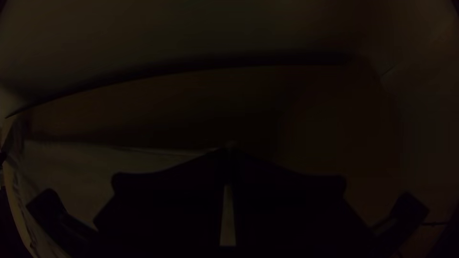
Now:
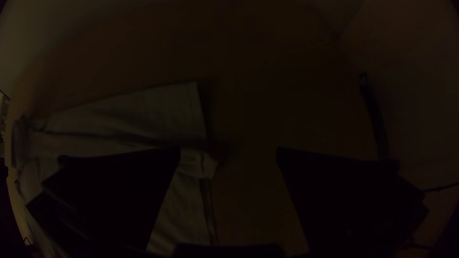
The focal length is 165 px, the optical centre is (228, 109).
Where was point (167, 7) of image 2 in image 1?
[167, 84]
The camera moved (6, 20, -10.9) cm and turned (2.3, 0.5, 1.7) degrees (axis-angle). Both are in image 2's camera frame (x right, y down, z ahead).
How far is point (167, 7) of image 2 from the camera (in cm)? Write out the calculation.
In image 1: (167, 84)
Lens distortion: too large to triangulate
Estimated depth ≈ 28.6 cm
